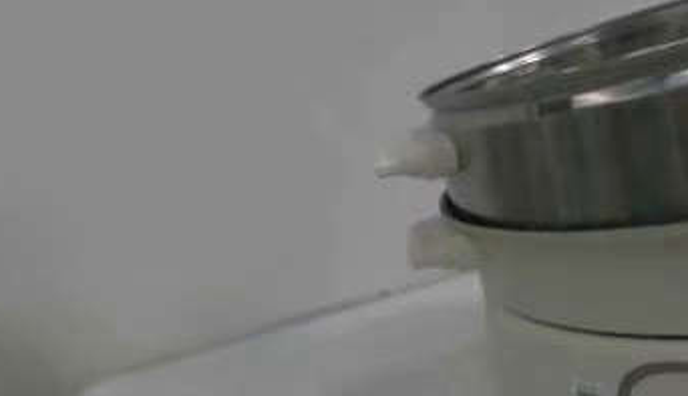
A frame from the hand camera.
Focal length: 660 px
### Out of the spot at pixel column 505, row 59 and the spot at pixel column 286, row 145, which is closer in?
the spot at pixel column 505, row 59

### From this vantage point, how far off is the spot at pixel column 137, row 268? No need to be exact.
72 centimetres

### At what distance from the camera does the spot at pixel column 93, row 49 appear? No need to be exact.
68 centimetres

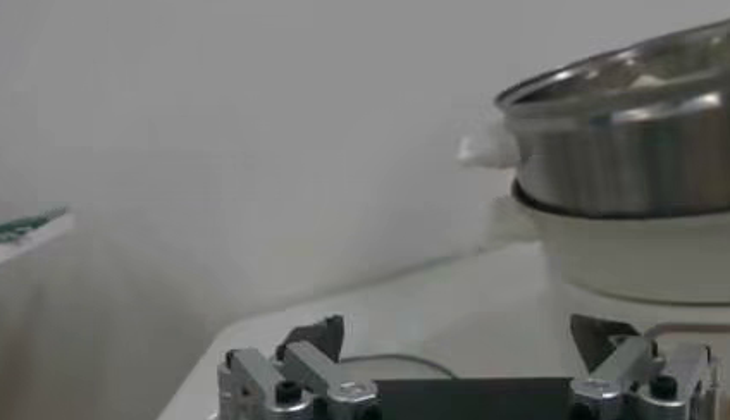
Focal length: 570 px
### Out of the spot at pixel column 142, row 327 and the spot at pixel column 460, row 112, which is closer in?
the spot at pixel column 460, row 112

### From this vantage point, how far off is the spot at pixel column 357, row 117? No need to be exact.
72 centimetres

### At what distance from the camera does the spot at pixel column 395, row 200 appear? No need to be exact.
75 centimetres

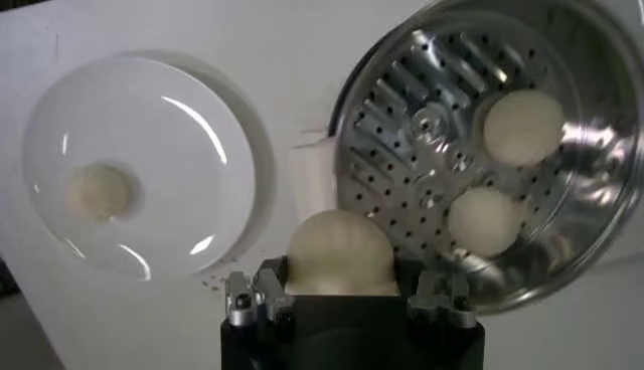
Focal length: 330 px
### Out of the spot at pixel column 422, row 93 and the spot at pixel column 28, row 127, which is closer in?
the spot at pixel column 422, row 93

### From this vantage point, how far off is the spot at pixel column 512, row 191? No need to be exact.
38 centimetres

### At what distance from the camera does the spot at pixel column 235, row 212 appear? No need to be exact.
49 centimetres

